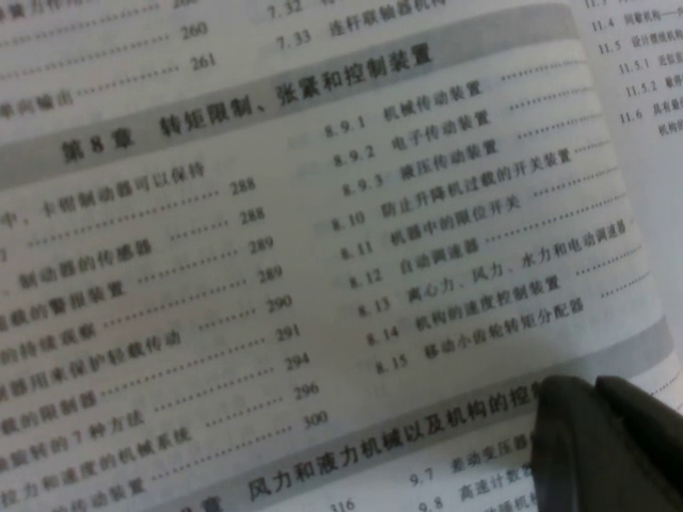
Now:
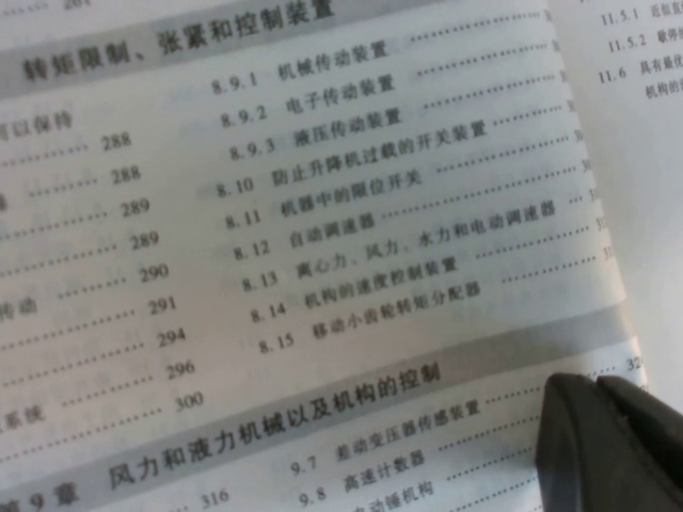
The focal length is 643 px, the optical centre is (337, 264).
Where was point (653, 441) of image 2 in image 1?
on the gripper
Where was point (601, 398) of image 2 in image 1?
on the gripper
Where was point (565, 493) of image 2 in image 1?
on the gripper
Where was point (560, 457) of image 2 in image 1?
on the gripper
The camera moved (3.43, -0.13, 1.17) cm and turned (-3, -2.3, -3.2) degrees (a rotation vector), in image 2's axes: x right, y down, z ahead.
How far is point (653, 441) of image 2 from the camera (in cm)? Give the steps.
Match in image 1: it moves with the camera, so can't triangulate
Depth ≈ 8.9 cm
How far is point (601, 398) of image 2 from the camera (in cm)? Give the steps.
Match in image 1: it moves with the camera, so can't triangulate
Depth ≈ 10.1 cm
